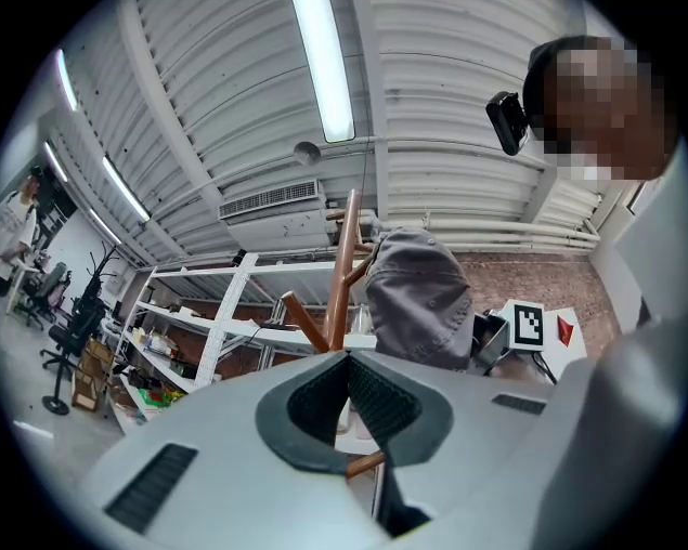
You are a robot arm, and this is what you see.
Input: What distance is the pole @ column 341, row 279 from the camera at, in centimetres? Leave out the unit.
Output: 26.5
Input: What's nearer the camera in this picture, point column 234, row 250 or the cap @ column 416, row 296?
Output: cap @ column 416, row 296
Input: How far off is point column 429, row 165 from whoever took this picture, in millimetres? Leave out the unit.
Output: 1237
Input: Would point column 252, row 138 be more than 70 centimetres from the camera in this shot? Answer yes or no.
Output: yes
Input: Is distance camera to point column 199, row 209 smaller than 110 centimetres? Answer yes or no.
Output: no
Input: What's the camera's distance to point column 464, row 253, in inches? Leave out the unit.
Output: 63.2
